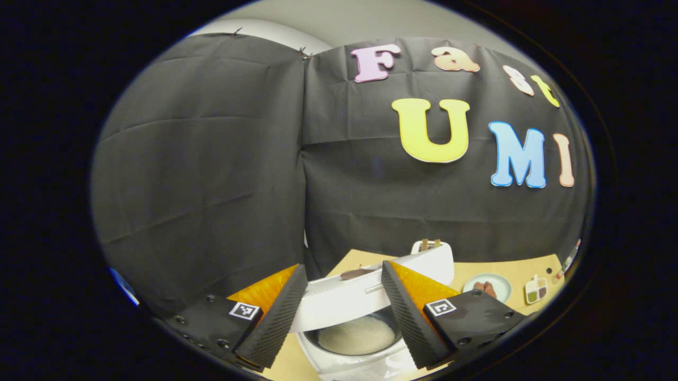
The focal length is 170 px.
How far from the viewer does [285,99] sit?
2.686 feet

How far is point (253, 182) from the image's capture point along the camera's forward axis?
28.60 inches

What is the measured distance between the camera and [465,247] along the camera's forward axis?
0.568 meters

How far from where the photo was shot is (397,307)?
0.089m

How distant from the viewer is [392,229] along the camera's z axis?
2.463ft

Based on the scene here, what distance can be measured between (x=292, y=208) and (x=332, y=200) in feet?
0.802

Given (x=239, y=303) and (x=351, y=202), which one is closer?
(x=239, y=303)

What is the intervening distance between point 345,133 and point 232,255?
0.881 metres

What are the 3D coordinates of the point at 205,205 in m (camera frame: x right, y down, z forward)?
(-0.551, 0.062, 0.533)

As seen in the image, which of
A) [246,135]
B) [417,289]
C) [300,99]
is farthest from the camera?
[300,99]

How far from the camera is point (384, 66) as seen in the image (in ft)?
2.117

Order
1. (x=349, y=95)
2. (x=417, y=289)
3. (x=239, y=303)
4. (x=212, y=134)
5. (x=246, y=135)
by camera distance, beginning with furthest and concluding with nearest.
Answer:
(x=349, y=95) → (x=246, y=135) → (x=212, y=134) → (x=417, y=289) → (x=239, y=303)

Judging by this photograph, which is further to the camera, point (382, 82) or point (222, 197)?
point (382, 82)

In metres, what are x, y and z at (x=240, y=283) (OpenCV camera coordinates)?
(-0.507, 0.528, 0.629)

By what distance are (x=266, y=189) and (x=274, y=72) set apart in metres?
0.797

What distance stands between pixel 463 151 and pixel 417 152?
0.206 metres

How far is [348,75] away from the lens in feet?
2.491

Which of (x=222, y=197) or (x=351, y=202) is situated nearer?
(x=222, y=197)

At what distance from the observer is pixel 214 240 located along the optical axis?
1.827 ft

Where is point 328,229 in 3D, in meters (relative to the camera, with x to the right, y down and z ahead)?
(-0.065, 0.240, 0.941)

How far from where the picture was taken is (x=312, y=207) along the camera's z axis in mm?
977

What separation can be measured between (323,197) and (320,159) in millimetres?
242

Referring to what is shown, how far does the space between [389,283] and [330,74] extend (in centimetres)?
116.2
